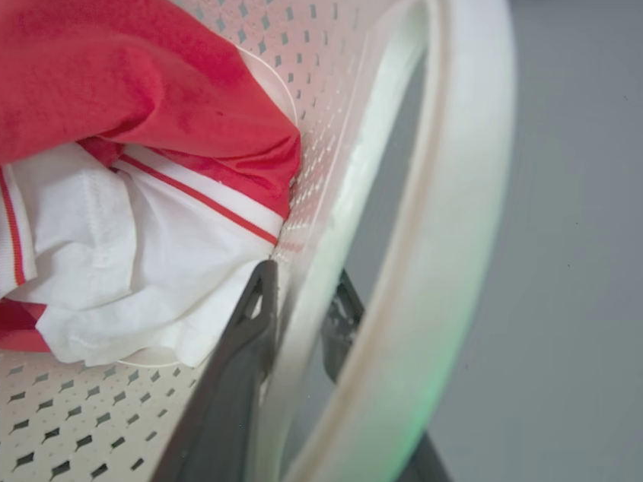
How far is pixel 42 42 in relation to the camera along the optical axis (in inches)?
5.88

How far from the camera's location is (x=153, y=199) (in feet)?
0.68

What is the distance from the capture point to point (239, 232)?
0.21 meters

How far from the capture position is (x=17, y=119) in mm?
139

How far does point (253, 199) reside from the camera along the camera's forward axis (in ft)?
0.71

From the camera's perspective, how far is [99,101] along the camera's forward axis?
0.521ft

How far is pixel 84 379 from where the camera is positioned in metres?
0.20

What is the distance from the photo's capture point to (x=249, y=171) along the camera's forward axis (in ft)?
0.70
